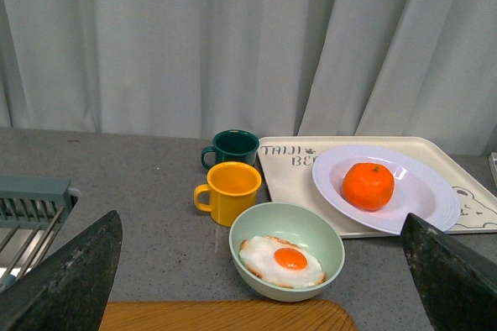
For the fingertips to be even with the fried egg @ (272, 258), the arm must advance 8.7 inches.
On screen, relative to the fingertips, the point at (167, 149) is higher.
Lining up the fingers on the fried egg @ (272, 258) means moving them 1.8 inches right and 9.6 inches down.
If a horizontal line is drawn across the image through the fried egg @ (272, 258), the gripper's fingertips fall above it.
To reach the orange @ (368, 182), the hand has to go right.
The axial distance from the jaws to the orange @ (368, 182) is 13.3 inches.
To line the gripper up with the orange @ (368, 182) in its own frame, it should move 8.0 inches right and 8.3 inches down.
